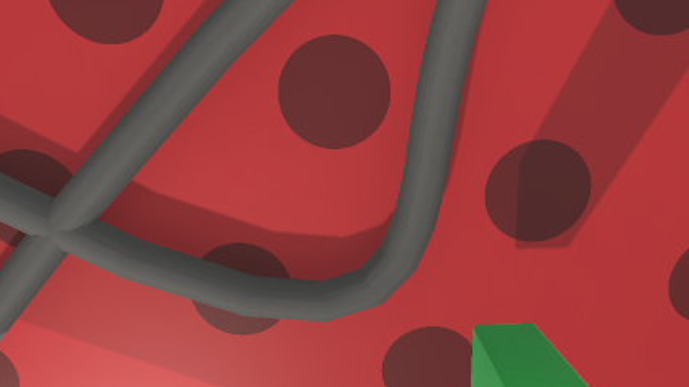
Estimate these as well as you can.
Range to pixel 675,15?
~89mm.
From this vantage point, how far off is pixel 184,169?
~93mm.
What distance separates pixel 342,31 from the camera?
~88mm.
